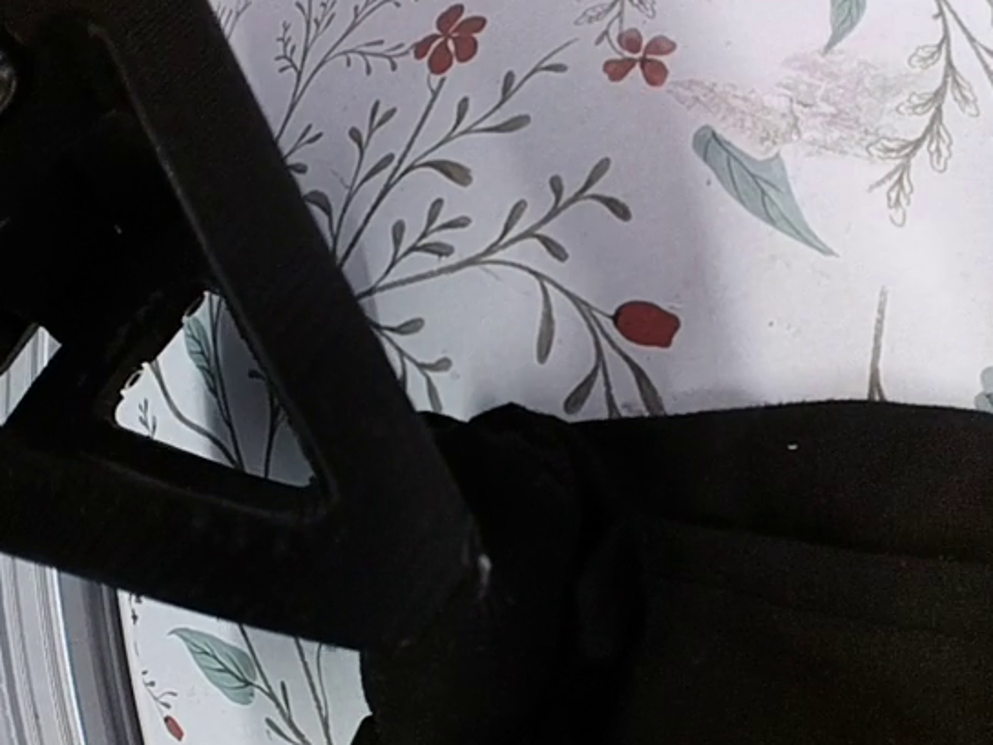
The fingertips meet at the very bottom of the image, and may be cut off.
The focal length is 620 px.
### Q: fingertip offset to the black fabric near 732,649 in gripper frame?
4.5 centimeters to the right, 1.9 centimeters up, 0.1 centimeters back

